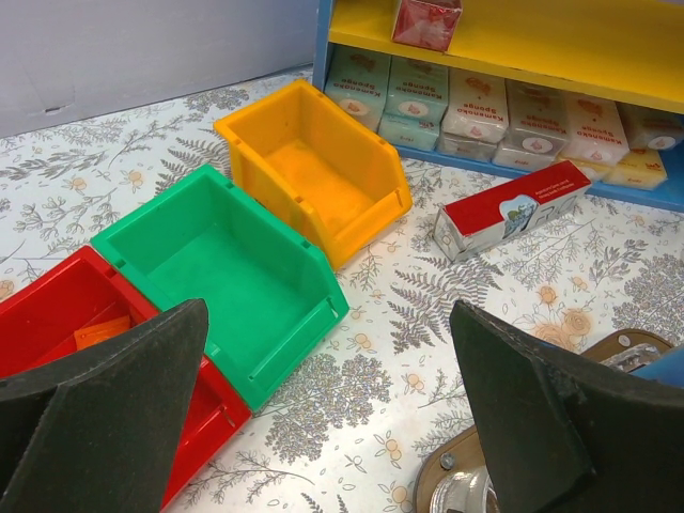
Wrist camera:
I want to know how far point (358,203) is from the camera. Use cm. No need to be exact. 47
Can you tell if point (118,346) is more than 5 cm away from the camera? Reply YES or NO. YES
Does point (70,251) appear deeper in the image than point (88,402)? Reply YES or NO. YES
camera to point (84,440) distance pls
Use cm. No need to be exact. 8
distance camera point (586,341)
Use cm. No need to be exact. 42
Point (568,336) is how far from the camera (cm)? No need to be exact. 42
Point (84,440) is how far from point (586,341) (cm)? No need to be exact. 46
